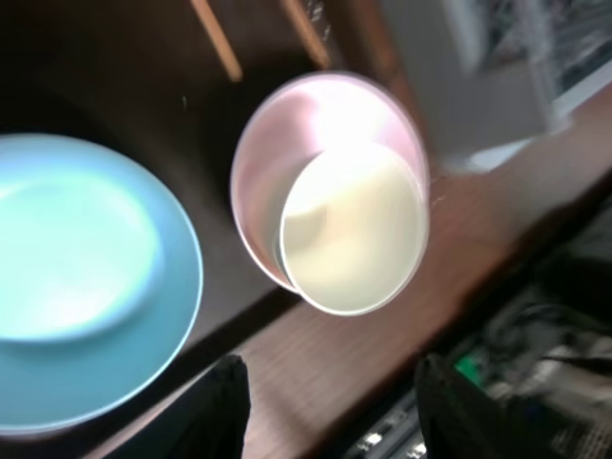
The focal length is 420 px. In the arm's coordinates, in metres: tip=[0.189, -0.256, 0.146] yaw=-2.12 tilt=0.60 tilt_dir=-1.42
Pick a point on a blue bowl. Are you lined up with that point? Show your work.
Blue bowl: pixel (61, 254)
Spot straight below the gripper: (198, 267)
Gap right in the image ≈ -0.065 m
Gap up in the image ≈ 0.011 m
Image right, in the arm's axes = (cos(yaw), sin(yaw)) = (cos(-2.12), sin(-2.12)) = (-0.522, -0.853)
Image up, in the arm's axes = (-sin(yaw), cos(yaw)) = (0.853, -0.522)
Move = gap right × image right + gap up × image up = -0.065 × (-0.522, -0.853) + 0.011 × (0.853, -0.522) = (0.043, 0.050) m
Goal = tip + move = (0.189, -0.256) + (0.043, 0.050) = (0.232, -0.206) m
Distance to move = √(0.043² + 0.050²) = 0.066 m
Lined up (within 0.02 m)? 0.066 ≥ 0.02, so no
